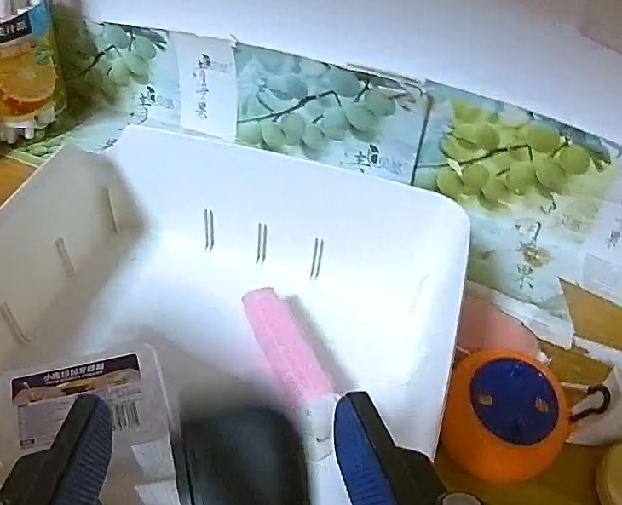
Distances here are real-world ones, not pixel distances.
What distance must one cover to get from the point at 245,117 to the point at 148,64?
4.13 inches

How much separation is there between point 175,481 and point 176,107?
1.119ft

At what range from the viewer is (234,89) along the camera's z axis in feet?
1.401

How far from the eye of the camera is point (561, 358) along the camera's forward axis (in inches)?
12.73

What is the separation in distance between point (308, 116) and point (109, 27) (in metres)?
0.200

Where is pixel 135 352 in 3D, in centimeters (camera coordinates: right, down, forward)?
(-9.0, 5.2, 25.8)

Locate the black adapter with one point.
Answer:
[247,495]

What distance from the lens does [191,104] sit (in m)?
0.454

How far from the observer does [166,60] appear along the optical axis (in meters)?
0.430

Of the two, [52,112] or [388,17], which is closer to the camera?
[388,17]

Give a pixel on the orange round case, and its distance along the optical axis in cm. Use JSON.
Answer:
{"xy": [507, 427], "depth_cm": 24.7}

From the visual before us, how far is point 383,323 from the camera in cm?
33.0

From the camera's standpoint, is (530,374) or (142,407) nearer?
(142,407)

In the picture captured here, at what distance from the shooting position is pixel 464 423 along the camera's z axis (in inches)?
9.85

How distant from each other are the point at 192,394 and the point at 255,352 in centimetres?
4.5

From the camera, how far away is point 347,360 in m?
0.307

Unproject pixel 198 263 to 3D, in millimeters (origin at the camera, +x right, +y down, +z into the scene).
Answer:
(-76, 8, 351)

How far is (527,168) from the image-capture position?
1.216 ft

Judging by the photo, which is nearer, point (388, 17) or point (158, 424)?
point (158, 424)
